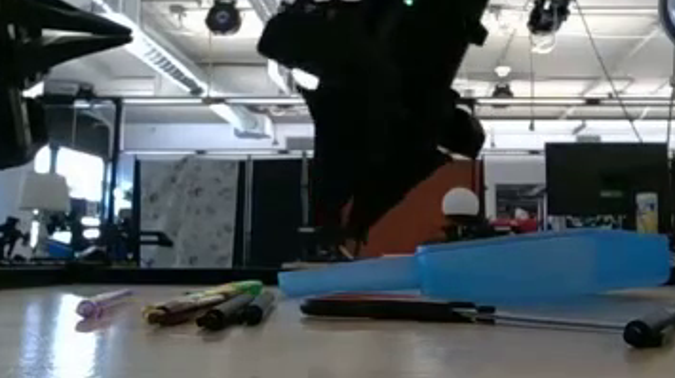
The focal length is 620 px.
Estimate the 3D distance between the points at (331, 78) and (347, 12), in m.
0.102
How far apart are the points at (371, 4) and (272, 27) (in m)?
0.080
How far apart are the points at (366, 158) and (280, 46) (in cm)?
7.3
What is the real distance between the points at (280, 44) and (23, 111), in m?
0.298
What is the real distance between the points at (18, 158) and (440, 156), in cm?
30.6
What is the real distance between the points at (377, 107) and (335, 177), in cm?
4.9
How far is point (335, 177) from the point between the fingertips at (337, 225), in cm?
4.3
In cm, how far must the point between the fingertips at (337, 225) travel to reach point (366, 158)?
6.2
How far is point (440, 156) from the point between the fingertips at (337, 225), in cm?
7.7
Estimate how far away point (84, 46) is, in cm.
42.4
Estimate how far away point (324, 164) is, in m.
0.343
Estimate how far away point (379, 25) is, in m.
0.350
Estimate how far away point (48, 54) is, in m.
0.416
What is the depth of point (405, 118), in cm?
39.5
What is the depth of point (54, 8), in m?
0.432
